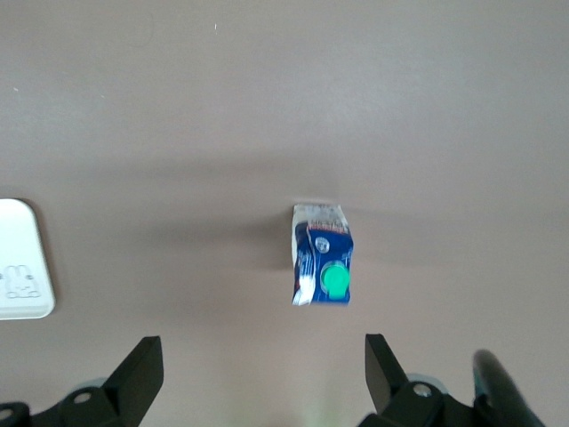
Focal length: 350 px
- For alignment with the milk, would you move the gripper left or right?
- Right.
- If the hand keeps moving straight where it points, how far until the fingertips are level with the milk? No need to be exact.
- Around 214 mm.
